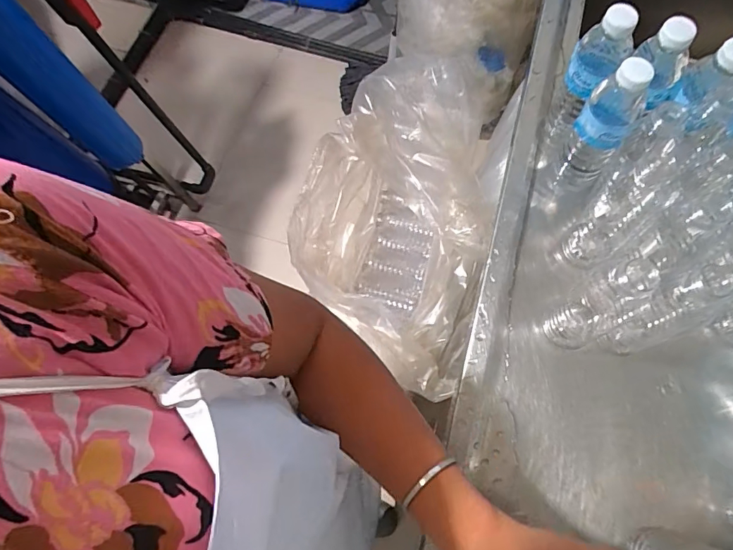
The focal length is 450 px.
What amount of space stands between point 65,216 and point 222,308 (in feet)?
0.30

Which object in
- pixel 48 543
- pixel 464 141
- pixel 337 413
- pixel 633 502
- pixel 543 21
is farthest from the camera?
pixel 464 141

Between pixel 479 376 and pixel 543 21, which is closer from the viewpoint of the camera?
pixel 479 376

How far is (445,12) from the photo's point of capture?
1.27 metres

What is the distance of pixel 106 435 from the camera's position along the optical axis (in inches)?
7.45

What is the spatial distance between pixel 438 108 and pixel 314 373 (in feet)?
2.36

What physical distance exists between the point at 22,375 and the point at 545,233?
55.3cm

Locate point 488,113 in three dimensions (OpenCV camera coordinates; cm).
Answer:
(41.6, -54.7, 149.2)

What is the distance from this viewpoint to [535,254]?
57.8cm

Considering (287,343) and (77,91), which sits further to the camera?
(77,91)

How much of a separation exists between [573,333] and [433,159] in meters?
0.44

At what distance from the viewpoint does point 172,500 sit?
0.667ft

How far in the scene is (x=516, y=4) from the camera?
114.6 cm

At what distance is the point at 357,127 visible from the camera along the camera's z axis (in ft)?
2.95

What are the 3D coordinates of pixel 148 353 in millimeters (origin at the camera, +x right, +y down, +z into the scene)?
(-97, 35, 212)

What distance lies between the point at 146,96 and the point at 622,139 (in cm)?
120.8

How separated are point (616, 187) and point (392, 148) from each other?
0.46m

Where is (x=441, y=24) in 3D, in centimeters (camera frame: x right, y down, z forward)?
(22.4, -73.5, 130.3)

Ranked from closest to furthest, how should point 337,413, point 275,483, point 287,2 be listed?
point 275,483 < point 337,413 < point 287,2

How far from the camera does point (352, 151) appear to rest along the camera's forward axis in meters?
0.96

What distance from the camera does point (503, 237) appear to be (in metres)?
0.54

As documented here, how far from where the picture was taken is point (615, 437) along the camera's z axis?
455 mm

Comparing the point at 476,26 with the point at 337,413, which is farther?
the point at 476,26
